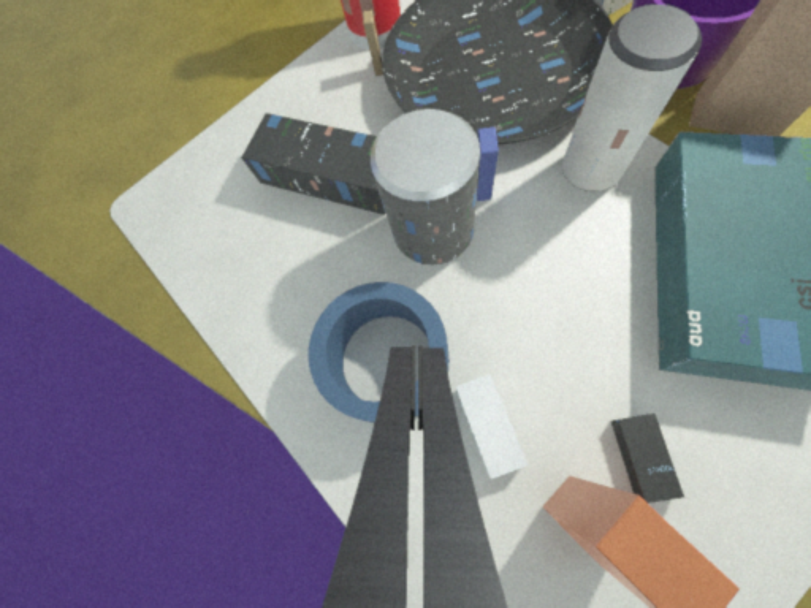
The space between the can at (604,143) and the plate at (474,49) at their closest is 1.0 centimetres.
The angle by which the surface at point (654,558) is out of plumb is 90 deg.
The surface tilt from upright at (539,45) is 90 deg.
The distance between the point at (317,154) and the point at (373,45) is 13.9 centimetres.
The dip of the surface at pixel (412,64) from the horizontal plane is 31 deg.
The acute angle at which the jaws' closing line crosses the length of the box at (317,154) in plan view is 19 deg.
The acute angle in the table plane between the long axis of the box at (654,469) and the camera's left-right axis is 81 deg.
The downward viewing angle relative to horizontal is 70 deg.
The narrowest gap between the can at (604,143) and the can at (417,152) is 9.2 centimetres.
